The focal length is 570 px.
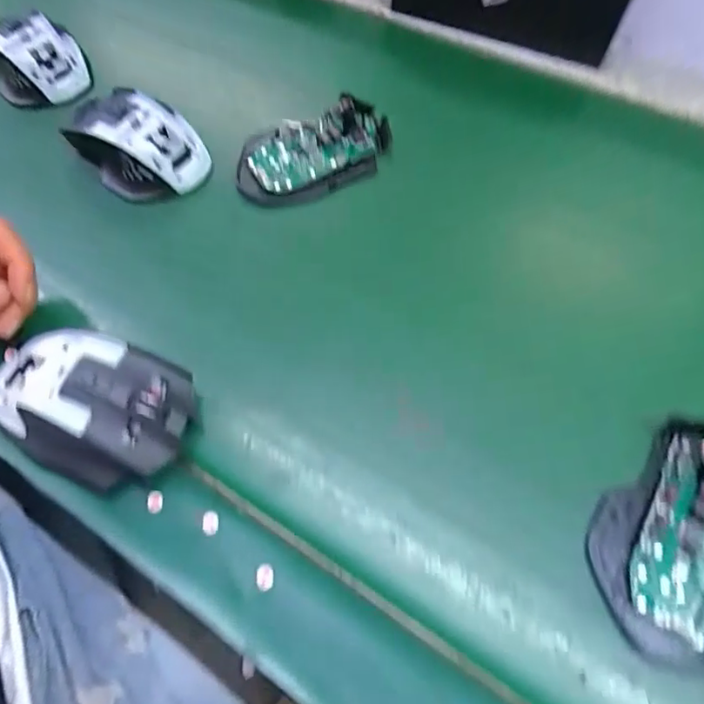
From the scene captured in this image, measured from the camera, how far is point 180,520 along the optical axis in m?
0.297

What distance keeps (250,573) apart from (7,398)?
0.516ft

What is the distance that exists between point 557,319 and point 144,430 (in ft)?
1.473

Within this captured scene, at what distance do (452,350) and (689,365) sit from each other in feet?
0.734

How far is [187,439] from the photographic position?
1.006 ft

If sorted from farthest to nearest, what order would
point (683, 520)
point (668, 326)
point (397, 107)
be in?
point (668, 326) → point (397, 107) → point (683, 520)

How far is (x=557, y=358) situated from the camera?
0.628 m

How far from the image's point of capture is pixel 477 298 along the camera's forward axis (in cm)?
59.7

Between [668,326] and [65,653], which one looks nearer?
[65,653]

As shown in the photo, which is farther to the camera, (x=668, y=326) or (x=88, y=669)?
(x=668, y=326)

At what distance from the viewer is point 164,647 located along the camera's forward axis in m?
0.416

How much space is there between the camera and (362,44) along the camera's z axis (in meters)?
0.480

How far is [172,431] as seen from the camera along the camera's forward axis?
0.977ft

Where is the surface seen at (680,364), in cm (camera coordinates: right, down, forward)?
(32.0, 0.9, 59.5)

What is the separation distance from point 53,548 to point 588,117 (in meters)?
0.519

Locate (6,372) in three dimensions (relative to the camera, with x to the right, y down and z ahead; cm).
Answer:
(-19.5, 1.2, 30.8)

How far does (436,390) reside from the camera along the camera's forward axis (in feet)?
2.215

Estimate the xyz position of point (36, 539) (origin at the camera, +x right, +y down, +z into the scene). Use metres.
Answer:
(-0.238, 0.140, 0.424)

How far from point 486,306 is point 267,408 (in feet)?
0.942

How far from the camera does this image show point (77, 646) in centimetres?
40.0

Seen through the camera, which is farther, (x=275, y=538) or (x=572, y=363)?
(x=572, y=363)

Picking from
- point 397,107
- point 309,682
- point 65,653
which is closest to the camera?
point 309,682

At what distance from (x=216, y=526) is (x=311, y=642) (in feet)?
0.230
